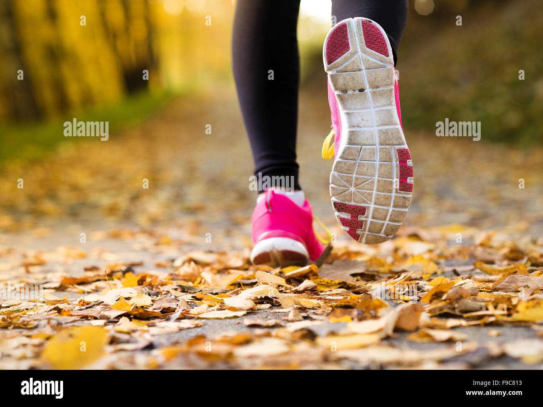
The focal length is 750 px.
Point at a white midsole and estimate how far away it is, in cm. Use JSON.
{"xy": [278, 247], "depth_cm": 91.7}
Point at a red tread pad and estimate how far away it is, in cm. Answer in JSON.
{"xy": [337, 43], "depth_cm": 82.1}
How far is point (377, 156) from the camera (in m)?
0.820
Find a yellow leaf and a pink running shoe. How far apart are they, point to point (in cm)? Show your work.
Yellow leaf: at (75, 347), depth ≈ 65.8 cm
Pink running shoe: at (366, 133), depth ≈ 82.1 cm
Difference across the image ≈ 34.5 cm
Depth difference = 82.1 - 65.8 = 16.3 cm
Distance = √(difference across the image² + depth difference²) = √(34.5² + 16.3²) = 38.2 cm
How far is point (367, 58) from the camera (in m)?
0.815
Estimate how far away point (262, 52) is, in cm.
96.5
